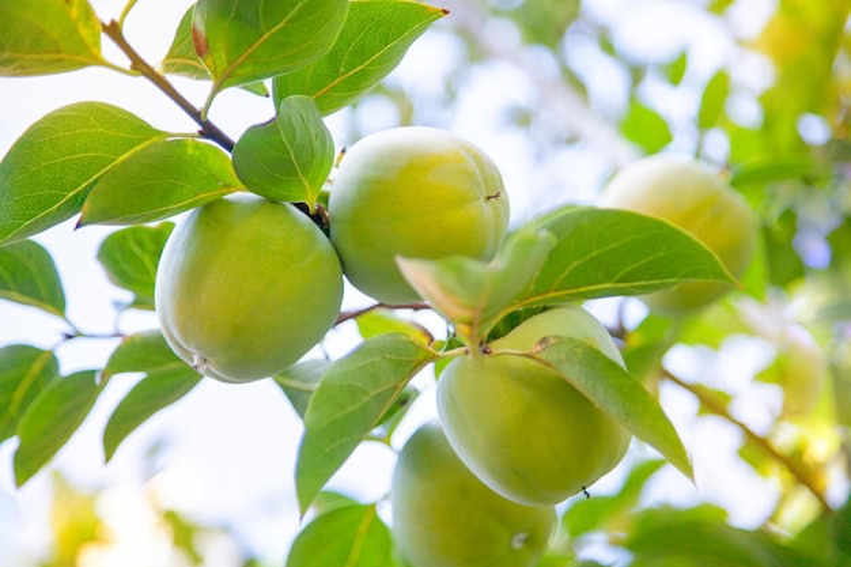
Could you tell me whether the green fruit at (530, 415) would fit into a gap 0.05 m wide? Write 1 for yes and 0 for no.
0
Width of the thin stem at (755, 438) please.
0.004 m.
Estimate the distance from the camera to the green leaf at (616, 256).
0.435 m.
